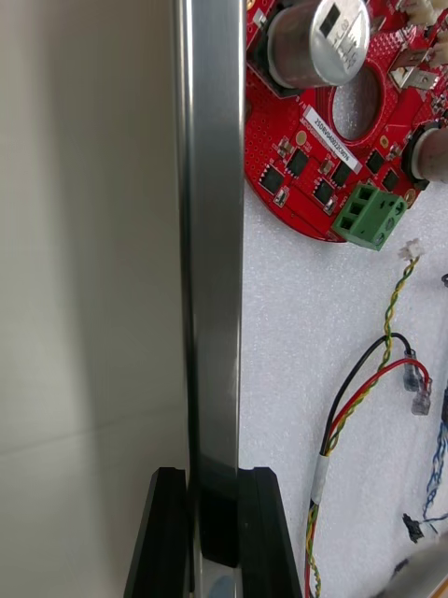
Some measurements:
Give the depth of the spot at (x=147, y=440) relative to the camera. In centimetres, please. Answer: Estimated at 13.8cm.
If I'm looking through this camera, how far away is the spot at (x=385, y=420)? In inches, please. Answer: Somewhere near 8.6in.
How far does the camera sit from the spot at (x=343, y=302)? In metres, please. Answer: Roughly 0.168m.
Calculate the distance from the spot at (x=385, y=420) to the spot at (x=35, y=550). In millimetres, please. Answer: approx 187mm
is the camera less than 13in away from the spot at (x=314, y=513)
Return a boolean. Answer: true
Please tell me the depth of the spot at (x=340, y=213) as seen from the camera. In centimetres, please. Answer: Close to 14.8cm.
